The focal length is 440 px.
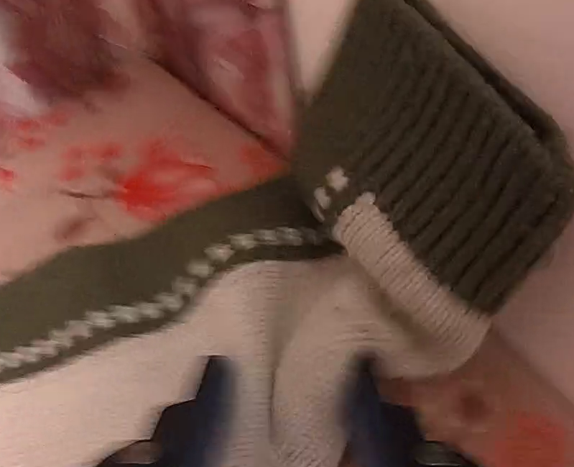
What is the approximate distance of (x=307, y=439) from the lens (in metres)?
0.12

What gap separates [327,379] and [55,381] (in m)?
0.10

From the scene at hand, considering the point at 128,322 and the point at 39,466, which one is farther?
the point at 128,322

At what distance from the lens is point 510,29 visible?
0.09 metres

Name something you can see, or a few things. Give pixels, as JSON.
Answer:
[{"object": "green ribbed cuff", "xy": [445, 175]}]

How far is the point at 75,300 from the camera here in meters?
0.16

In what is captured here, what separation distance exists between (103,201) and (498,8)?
176 mm

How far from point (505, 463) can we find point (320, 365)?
6.5 cm

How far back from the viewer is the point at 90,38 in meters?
0.26

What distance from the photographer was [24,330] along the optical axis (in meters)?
0.15

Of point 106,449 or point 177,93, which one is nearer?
point 106,449

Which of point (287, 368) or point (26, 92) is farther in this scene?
point (26, 92)

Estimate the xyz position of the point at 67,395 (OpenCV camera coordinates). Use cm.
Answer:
(-7.6, 5.5, 13.1)

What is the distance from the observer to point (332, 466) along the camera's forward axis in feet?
0.37

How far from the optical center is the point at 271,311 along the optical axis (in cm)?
14.4

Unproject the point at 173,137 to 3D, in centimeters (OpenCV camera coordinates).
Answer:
(-5.8, -4.9, 21.8)

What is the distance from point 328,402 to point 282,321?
0.03 metres

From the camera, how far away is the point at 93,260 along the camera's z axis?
16.8 cm
